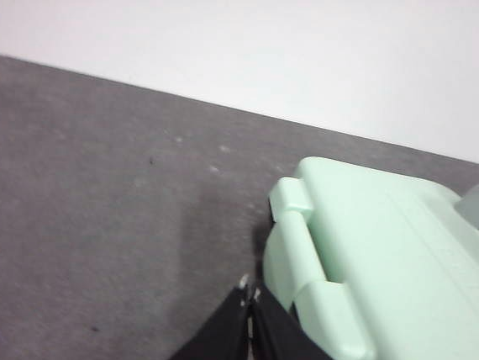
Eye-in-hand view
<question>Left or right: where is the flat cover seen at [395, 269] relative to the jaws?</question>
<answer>right</answer>
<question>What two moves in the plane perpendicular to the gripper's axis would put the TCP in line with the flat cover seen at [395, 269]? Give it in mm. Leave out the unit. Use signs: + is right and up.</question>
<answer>[86, -47]</answer>
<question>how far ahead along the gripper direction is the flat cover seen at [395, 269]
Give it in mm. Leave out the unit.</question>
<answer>96</answer>
